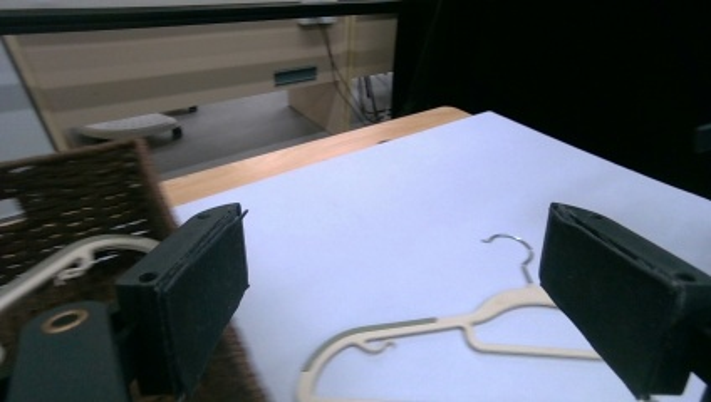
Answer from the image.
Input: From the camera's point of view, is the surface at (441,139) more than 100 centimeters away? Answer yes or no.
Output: no
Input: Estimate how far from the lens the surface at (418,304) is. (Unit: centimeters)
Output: Close to 33.2 centimeters.
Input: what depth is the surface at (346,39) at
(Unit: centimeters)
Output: It's about 164.6 centimeters away.
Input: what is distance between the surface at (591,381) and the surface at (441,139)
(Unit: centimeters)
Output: Close to 41.8 centimeters.
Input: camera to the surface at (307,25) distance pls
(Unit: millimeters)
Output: Close to 1513 millimeters.
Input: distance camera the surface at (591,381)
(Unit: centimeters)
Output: Looks like 28.1 centimeters.
